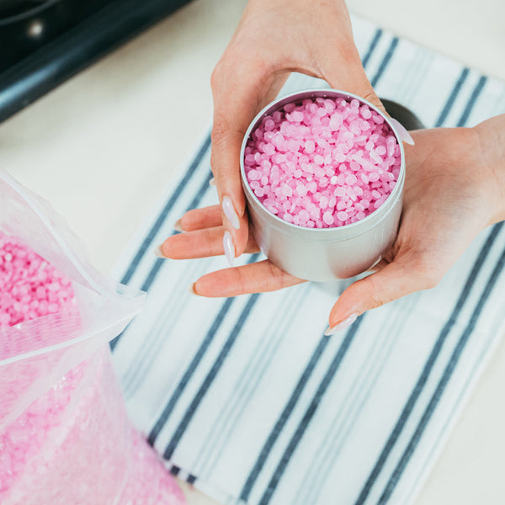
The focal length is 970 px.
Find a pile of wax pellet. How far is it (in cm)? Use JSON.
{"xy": [321, 162], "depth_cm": 43.8}
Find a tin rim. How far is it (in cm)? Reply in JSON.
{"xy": [322, 94], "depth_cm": 45.6}
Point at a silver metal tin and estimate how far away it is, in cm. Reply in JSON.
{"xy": [322, 241], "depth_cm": 44.0}
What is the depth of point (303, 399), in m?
0.623
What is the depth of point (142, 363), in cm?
63.7
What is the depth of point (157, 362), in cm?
63.7
